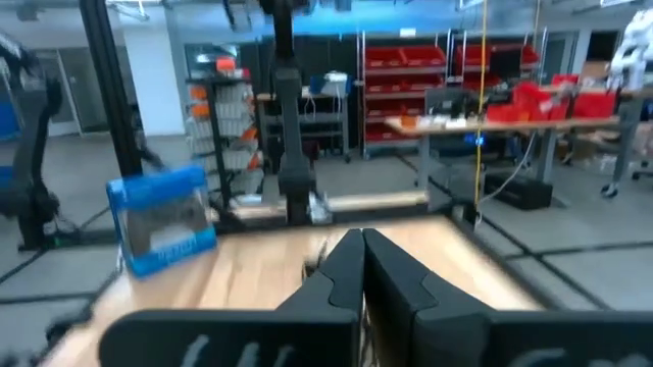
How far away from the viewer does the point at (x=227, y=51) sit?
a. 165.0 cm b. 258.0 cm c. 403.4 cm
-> c
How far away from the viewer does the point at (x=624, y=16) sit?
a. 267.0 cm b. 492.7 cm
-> b
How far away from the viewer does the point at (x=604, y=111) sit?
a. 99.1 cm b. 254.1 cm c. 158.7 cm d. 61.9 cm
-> b
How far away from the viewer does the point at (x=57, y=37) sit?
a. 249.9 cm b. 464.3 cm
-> b
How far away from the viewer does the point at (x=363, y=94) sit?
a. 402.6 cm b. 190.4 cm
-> a
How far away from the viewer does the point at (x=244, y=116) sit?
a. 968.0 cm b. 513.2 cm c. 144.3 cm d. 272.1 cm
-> d
